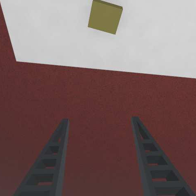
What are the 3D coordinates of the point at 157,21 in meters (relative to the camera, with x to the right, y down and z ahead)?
(0.135, -0.174, 0.374)

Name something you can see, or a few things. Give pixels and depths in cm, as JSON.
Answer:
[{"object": "block", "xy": [105, 16], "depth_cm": 34.7}]

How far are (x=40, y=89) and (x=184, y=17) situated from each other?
48.11 inches

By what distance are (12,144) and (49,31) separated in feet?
6.143

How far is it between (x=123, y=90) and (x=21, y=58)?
94.6 cm

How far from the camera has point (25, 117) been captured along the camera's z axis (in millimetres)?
1601

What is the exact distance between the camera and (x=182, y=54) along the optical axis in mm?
416

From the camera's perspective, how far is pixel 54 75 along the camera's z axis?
1.277m

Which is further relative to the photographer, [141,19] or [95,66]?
[95,66]

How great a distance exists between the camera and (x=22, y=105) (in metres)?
1.505

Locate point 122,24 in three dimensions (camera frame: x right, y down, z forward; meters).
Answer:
(0.058, -0.172, 0.384)

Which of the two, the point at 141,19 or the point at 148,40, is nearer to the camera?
the point at 141,19

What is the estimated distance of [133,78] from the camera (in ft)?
4.050

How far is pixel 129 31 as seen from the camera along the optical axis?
0.393 meters

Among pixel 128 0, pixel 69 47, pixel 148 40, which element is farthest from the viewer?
pixel 69 47

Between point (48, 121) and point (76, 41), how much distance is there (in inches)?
52.05

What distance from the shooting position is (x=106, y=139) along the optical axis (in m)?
1.713

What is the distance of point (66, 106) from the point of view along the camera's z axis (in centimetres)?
147.0
